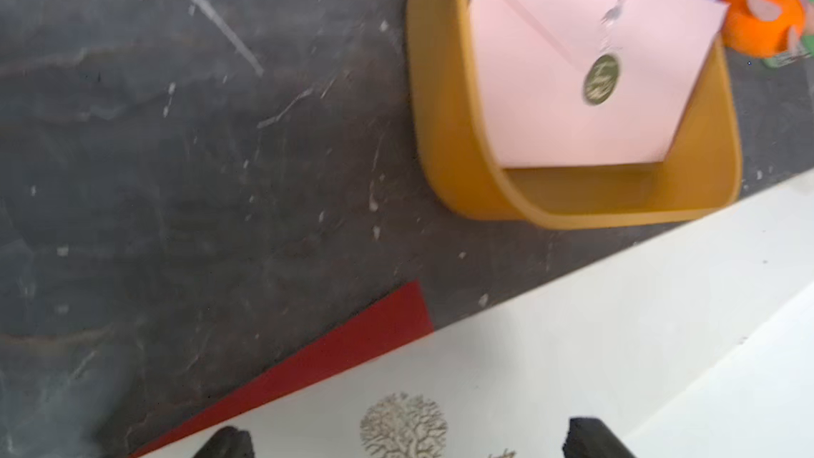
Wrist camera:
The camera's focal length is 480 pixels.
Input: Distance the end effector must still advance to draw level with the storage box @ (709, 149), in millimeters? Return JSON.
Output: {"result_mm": 251}
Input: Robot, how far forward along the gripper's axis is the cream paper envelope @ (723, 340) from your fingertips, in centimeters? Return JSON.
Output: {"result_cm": 3.1}
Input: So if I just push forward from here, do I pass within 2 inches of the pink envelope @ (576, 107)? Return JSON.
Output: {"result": false}
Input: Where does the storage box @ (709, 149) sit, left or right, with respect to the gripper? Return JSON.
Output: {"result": "right"}
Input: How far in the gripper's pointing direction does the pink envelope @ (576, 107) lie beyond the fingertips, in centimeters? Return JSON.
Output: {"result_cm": 21.1}
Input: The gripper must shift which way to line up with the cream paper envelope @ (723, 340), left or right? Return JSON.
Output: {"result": "right"}
